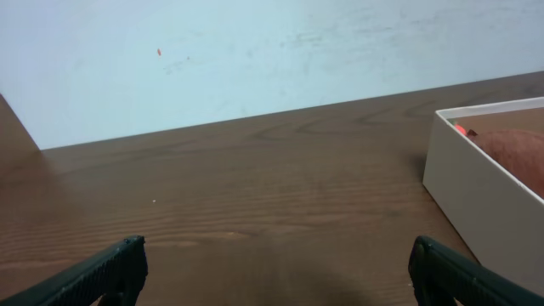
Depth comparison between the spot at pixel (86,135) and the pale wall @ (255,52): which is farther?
the spot at pixel (86,135)

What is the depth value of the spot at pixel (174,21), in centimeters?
approximately 50.7 cm

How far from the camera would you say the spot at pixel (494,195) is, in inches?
approximately 9.1 in

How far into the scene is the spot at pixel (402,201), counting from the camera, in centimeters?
approximately 33.3 cm

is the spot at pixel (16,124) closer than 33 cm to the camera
nope

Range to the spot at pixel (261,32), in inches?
approximately 20.5 in

